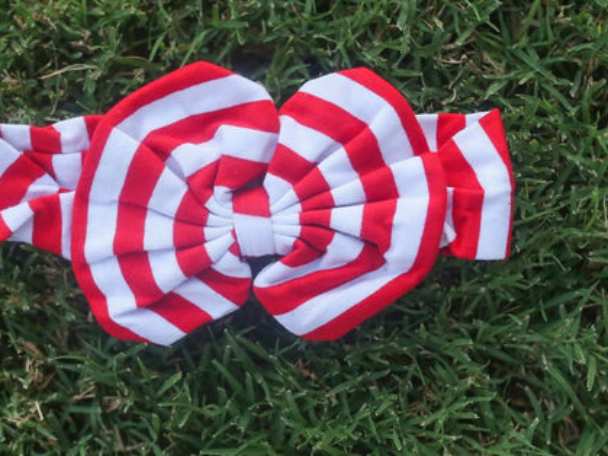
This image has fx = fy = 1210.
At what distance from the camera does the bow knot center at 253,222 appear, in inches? 17.3 in.
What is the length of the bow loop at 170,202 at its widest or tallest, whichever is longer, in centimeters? 10.5 cm.
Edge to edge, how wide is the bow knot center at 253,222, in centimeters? 1.3 cm.
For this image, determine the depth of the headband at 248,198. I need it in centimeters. 44.5 cm.
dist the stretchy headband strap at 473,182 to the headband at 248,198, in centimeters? 8.4 cm.
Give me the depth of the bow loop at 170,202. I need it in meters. 0.447 m.
